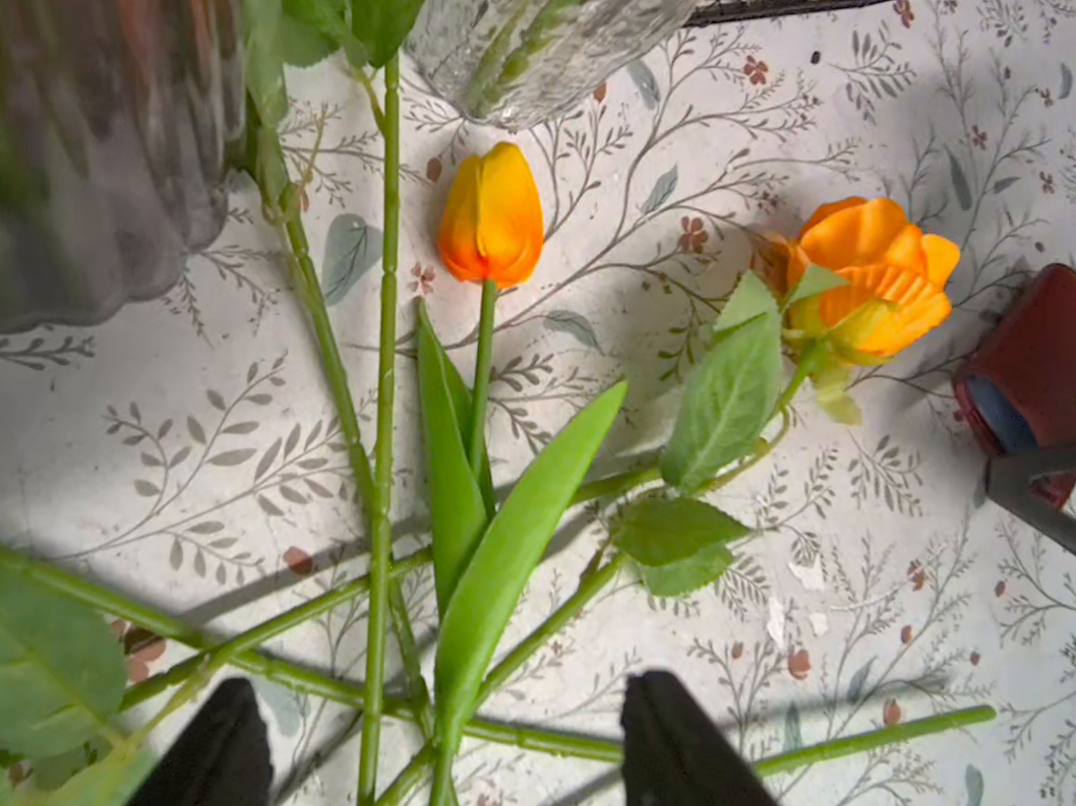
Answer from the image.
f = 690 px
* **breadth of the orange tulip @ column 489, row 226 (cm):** 3.2
